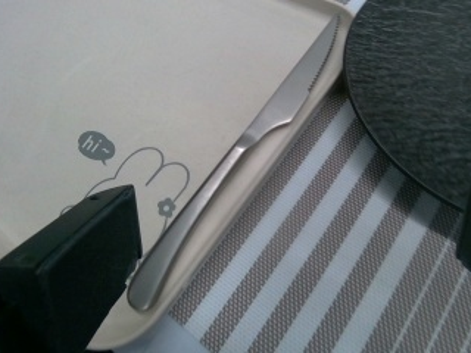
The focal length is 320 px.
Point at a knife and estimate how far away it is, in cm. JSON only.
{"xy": [280, 111], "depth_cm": 21.5}
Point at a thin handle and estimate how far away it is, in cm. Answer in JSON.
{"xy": [149, 277], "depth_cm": 17.7}
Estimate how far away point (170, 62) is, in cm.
24.3
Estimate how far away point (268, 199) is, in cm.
19.3
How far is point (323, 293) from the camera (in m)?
0.169
